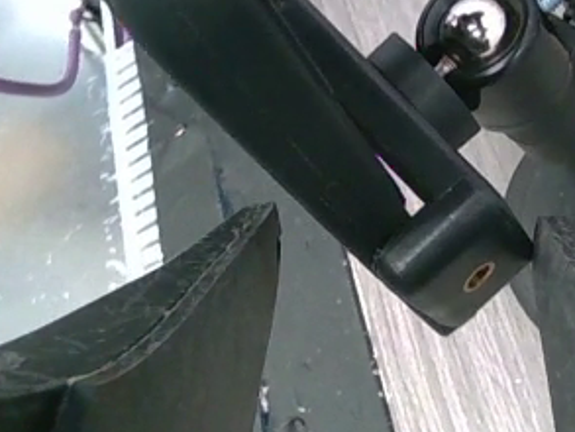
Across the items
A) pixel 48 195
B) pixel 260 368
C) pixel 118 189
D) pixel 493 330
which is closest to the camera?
pixel 260 368

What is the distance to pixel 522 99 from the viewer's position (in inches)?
6.06

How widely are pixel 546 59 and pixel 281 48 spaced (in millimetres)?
75

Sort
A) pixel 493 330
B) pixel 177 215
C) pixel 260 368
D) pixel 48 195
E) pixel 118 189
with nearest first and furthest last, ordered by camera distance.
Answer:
1. pixel 260 368
2. pixel 493 330
3. pixel 177 215
4. pixel 118 189
5. pixel 48 195

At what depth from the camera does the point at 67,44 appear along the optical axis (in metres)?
0.525

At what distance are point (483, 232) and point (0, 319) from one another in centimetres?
41.8

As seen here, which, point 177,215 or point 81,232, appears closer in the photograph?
point 177,215

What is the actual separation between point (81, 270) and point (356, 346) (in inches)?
7.25

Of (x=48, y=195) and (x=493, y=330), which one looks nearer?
(x=493, y=330)

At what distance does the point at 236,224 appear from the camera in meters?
0.134

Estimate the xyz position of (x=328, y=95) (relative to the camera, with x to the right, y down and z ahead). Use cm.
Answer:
(0.6, -1.6, 10.3)

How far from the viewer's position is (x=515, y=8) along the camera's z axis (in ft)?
0.476

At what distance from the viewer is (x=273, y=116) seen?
9.9 centimetres

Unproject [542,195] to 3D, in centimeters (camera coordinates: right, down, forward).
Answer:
(10.3, -0.8, 30.1)

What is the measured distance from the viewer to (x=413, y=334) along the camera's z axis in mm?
331

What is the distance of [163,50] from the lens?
0.093m

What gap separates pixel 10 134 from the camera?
1.745 ft

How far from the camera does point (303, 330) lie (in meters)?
0.362

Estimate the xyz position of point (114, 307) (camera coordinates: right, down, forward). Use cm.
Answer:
(-2.0, 1.1, 9.9)

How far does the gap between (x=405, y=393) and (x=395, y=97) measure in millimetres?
221

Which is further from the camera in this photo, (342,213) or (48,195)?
(48,195)

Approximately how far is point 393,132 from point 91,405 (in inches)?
2.87

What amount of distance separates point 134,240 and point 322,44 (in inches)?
12.78
